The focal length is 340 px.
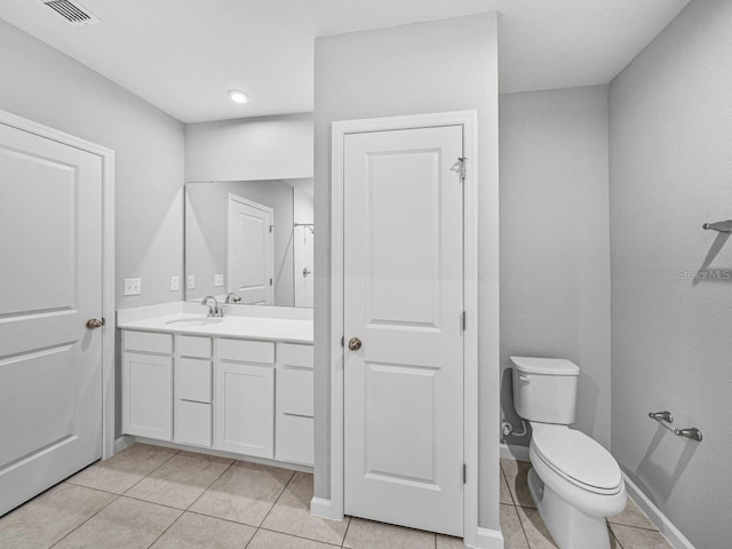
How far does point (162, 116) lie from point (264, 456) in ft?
8.68

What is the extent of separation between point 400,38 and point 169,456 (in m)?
2.89

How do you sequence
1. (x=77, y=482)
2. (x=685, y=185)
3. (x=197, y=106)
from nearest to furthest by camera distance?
1. (x=685, y=185)
2. (x=77, y=482)
3. (x=197, y=106)

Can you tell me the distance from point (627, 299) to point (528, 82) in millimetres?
1491

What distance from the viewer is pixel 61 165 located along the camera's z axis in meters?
1.99

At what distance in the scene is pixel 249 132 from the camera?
110 inches

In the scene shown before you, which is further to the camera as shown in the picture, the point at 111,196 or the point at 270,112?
the point at 270,112

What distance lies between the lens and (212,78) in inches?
88.0

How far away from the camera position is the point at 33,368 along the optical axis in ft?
6.15

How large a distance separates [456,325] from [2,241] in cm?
231

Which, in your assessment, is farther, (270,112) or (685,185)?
(270,112)

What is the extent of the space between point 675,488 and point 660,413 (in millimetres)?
342

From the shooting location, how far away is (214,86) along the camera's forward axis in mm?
2336

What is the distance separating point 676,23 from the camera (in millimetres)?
1628

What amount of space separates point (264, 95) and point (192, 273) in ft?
5.07

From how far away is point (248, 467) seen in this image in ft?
7.24

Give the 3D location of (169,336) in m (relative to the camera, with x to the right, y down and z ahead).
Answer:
(-1.29, 0.41, 2.25)

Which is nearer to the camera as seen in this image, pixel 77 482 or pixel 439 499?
pixel 439 499

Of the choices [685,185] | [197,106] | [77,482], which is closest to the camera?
[685,185]

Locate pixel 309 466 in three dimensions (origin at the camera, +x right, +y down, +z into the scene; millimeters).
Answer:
(-345, 1169, 2086)

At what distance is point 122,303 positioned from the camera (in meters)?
2.41

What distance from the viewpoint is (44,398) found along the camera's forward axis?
75.8 inches

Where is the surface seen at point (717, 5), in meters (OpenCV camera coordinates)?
(1.44, -1.10, 1.40)
